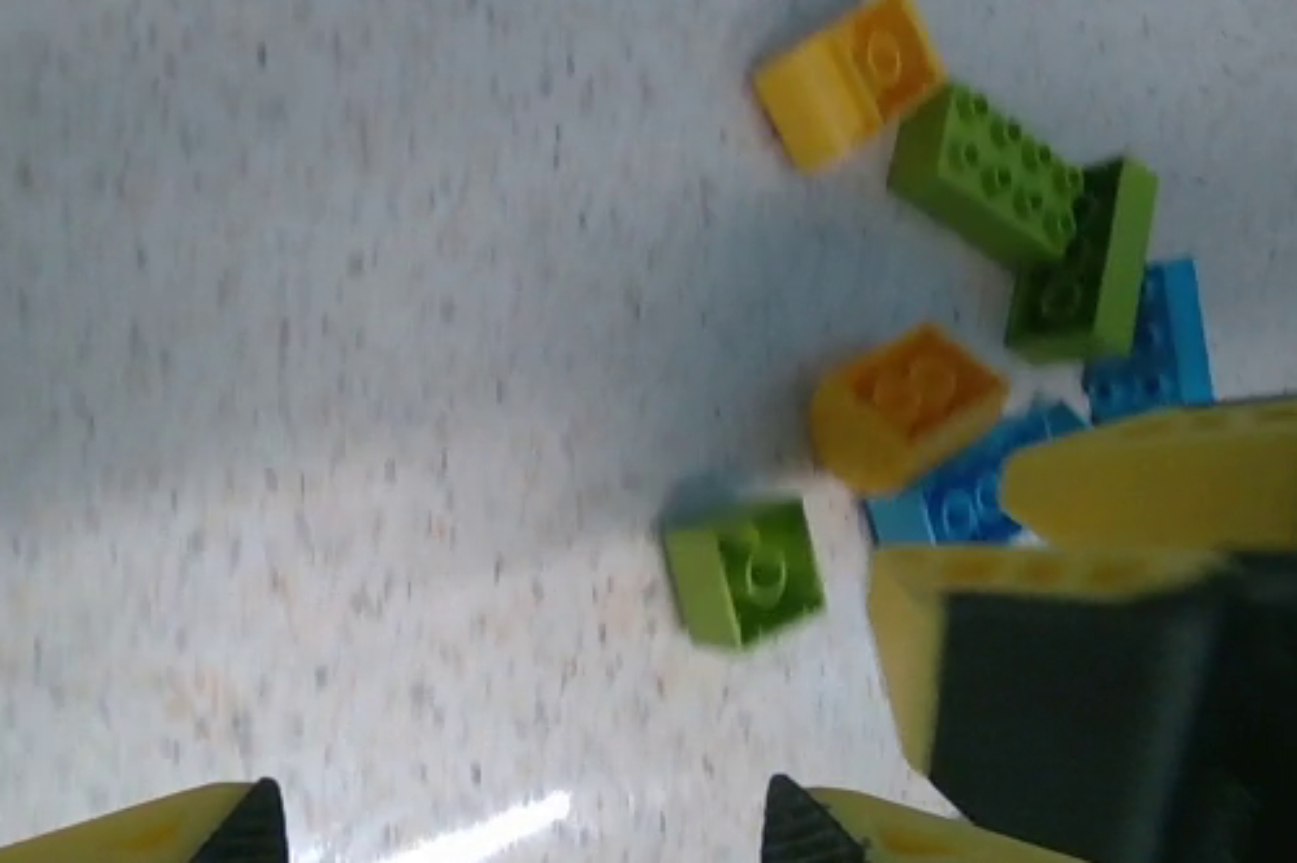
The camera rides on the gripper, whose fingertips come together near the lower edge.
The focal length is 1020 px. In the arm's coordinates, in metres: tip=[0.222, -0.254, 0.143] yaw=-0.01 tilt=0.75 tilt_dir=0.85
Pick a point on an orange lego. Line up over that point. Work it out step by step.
Orange lego: at (913, 401)
Where the gripper would land: (194, 675)
Offset right in the picture ≈ 0.182 m
Offset up in the picture ≈ 0.065 m
Picture right, in the arm's axes = (cos(yaw), sin(yaw)) = (cos(-0.01), sin(-0.01)) = (1.000, -0.010)
Picture up, in the arm's axes = (-sin(yaw), cos(yaw)) = (0.010, 1.000)
Move = offset right × picture right + offset up × picture up = 0.182 × (1.000, -0.010) + 0.065 × (0.010, 1.000) = (0.183, 0.063) m
Goal = tip + move = (0.222, -0.254) + (0.183, 0.063) = (0.405, -0.191) m
Length of the move = √(0.183² + 0.063²) = 0.194 m
Lined up already (within 0.02 m)? 0.194 ≥ 0.02, so no
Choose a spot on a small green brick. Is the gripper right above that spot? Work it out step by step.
Small green brick: at (970, 167)
Where the gripper would land: (194, 675)
Offset right in the picture ≈ 0.213 m
Offset up in the picture ≈ 0.137 m
Picture right, in the arm's axes = (cos(yaw), sin(yaw)) = (cos(-0.01), sin(-0.01)) = (1.000, -0.010)
Picture up, in the arm's axes = (-sin(yaw), cos(yaw)) = (0.010, 1.000)
Move = offset right × picture right + offset up × picture up = 0.213 × (1.000, -0.010) + 0.137 × (0.010, 1.000) = (0.214, 0.135) m
Goal = tip + move = (0.222, -0.254) + (0.214, 0.135) = (0.436, -0.119) m
Length of the move = √(0.214² + 0.135²) = 0.253 m
Lined up (within 0.02 m)? 0.253 ≥ 0.02, so no
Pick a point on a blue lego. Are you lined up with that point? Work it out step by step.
Blue lego: at (1168, 365)
Where the gripper would land: (194, 675)
Offset right in the picture ≈ 0.304 m
Offset up in the picture ≈ 0.086 m
Picture right, in the arm's axes = (cos(yaw), sin(yaw)) = (cos(-0.01), sin(-0.01)) = (1.000, -0.010)
Picture up, in the arm's axes = (-sin(yaw), cos(yaw)) = (0.010, 1.000)
Move = offset right × picture right + offset up × picture up = 0.304 × (1.000, -0.010) + 0.086 × (0.010, 1.000) = (0.305, 0.083) m
Goal = tip + move = (0.222, -0.254) + (0.305, 0.083) = (0.527, -0.171) m
Length of the move = √(0.305² + 0.083²) = 0.316 m
Lined up (within 0.02 m)? 0.316 ≥ 0.02, so no
